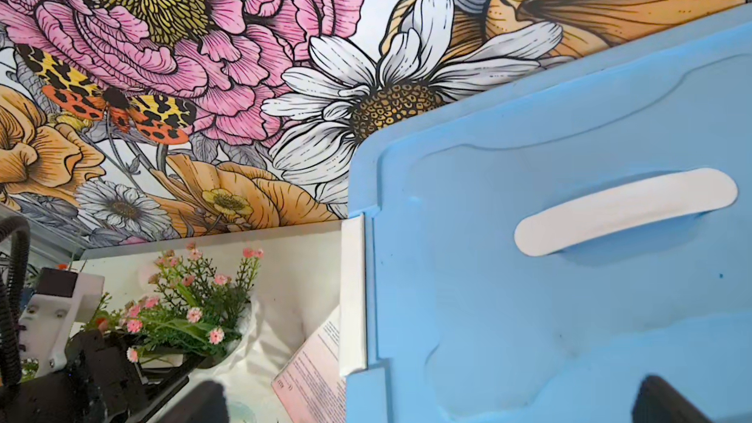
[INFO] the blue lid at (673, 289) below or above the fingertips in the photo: above
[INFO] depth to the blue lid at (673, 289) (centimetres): 19.0
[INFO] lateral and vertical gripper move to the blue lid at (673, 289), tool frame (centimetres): 11.5 right, 4.6 down
